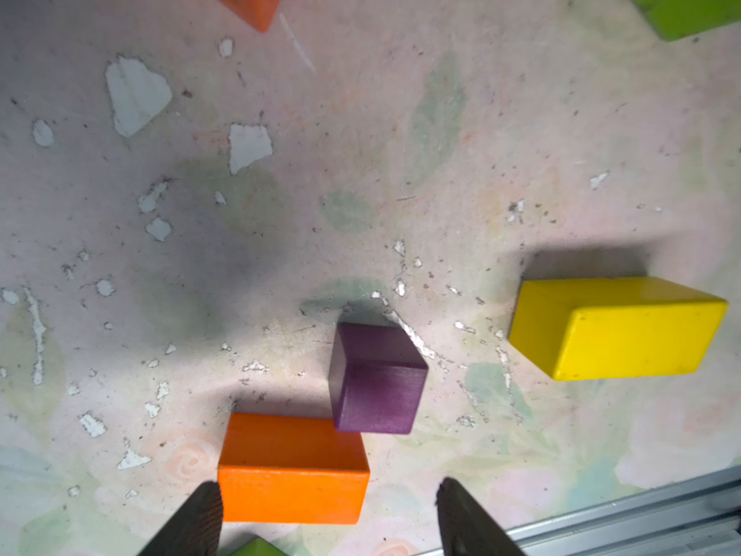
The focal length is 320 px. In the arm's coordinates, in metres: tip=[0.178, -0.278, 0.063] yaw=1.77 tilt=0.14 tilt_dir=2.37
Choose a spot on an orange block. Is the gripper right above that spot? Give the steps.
Orange block: pixel (292, 465)
Where the gripper would land: (318, 374)
Gap right in the picture: about -0.012 m
Gap up in the picture: about -0.021 m
Picture right, in the arm's axes = (cos(yaw), sin(yaw)) = (cos(1.77), sin(1.77)) = (-0.198, 0.980)
Picture up, in the arm's axes = (-sin(yaw), cos(yaw)) = (-0.980, -0.198)
Move = gap right * picture right + gap up * picture up = -0.012 * (-0.198, 0.980) + (-0.021) * (-0.980, -0.198) = (0.023, -0.008) m
New position = tip + move = (0.178, -0.278) + (0.023, -0.008) = (0.201, -0.286) m
Length of the move = sqrt(0.023^2 + (-0.008)^2) = 0.024 m
Lined up (within 0.02 m)? 0.024 >= 0.02, so no
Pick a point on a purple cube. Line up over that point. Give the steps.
Purple cube: pixel (377, 373)
Where the gripper would land: (318, 374)
Gap right in the picture: about 0.018 m
Gap up in the picture: about 0.019 m
Picture right, in the arm's axes = (cos(yaw), sin(yaw)) = (cos(1.77), sin(1.77)) = (-0.198, 0.980)
Picture up, in the arm's axes = (-sin(yaw), cos(yaw)) = (-0.980, -0.198)
Move = gap right * picture right + gap up * picture up = 0.018 * (-0.198, 0.980) + 0.019 * (-0.980, -0.198) = (-0.022, 0.014) m
New position = tip + move = (0.178, -0.278) + (-0.022, 0.014) = (0.156, -0.264) m
Length of the move = sqrt((-0.022)^2 + 0.014^2) = 0.026 m
Lined up already (within 0.02 m)? 0.026 >= 0.02, so no
